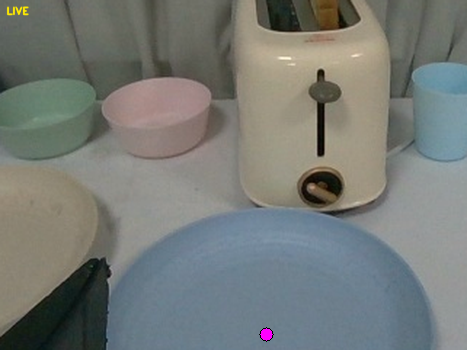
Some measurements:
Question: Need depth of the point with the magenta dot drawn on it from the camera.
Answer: Estimated at 40.6 cm.

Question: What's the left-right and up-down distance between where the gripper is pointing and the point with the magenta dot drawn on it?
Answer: Move 1.4 cm left and 25.7 cm down to align with the point with the magenta dot drawn on it.

